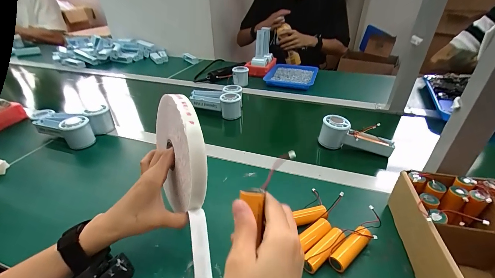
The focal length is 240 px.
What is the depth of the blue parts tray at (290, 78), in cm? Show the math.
Opposite edges: (263, 77), (314, 82)
Real span ≈ 19.5 cm
Span in pixels = √((314 - 263)² + (82 - 77)²) = 51 px
Distance = focal length · real span / span in pixels = 240 · 19.5 / 51 = 91.8 cm
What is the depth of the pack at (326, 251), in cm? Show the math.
Opposite edges: (340, 229), (305, 269)
Real span ≈ 7.2 cm
Span in pixels = √((340 - 305)² + (269 - 229)²) = 53 px
Distance = focal length · real span / span in pixels = 240 · 7.2 / 53 = 32.6 cm
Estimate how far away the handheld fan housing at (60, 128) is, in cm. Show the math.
Opposite edges: (38, 132), (92, 128)
Real span ≈ 12.6 cm
Span in pixels = √((92 - 38)² + (132 - 128)²) = 54 px
Distance = focal length · real span / span in pixels = 240 · 12.6 / 54 = 56.0 cm
